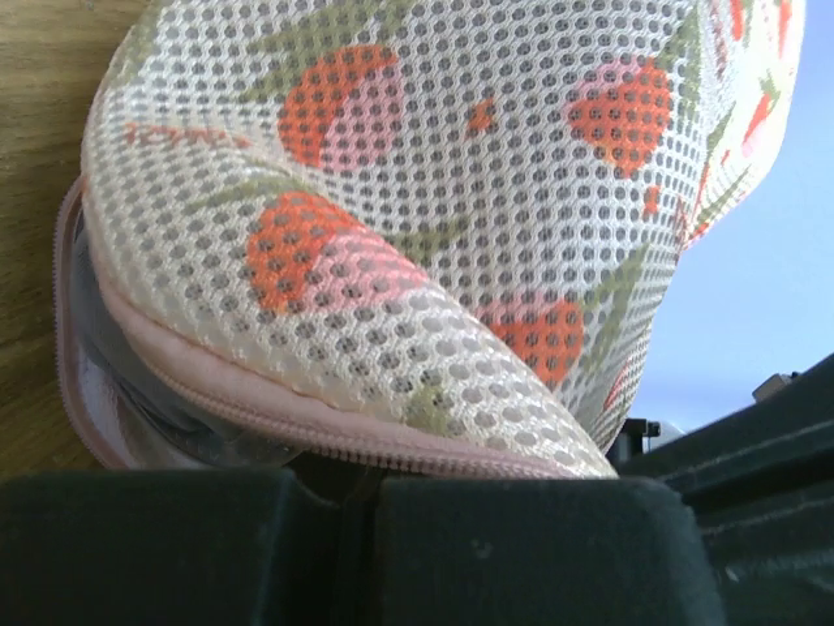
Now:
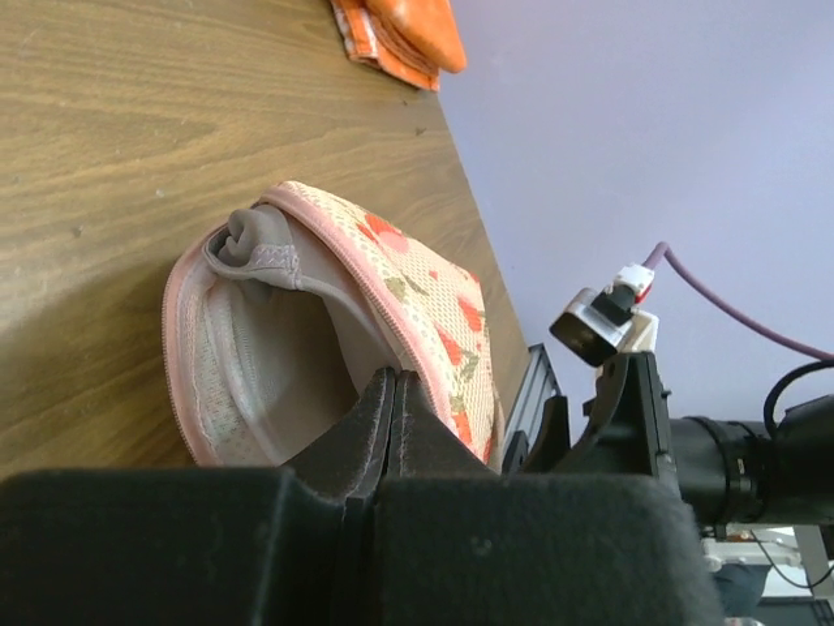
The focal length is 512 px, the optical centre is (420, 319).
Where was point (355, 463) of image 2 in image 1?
on the gripper
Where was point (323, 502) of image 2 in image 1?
on the gripper
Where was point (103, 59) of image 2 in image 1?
out of view
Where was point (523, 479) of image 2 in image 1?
on the gripper
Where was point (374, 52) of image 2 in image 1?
out of view
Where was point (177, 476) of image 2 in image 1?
on the gripper
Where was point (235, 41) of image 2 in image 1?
out of view
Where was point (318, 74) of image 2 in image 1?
out of view
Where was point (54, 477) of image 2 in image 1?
on the gripper
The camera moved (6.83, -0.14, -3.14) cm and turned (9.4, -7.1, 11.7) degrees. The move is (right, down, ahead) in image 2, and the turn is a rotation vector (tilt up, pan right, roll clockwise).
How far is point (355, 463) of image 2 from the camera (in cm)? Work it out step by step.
Match in image 1: it moves with the camera, so can't triangulate
Depth by eye ≈ 8.1 cm
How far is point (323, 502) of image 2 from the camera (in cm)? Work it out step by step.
Match in image 1: it moves with the camera, so can't triangulate
Depth by eye ≈ 4.1 cm
